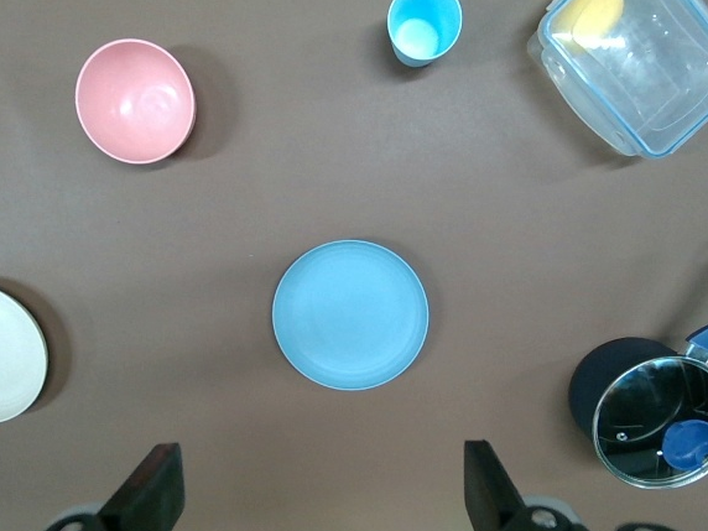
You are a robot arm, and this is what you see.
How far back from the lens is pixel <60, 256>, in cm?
Looks like 63.5 cm.
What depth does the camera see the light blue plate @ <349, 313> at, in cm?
That's 63.2 cm.
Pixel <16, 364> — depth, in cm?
I'd say 63.9 cm.
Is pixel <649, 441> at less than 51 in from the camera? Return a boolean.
true
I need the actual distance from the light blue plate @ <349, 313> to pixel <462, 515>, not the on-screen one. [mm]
343 mm or so.
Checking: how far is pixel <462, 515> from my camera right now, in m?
About 0.681 m from the camera.
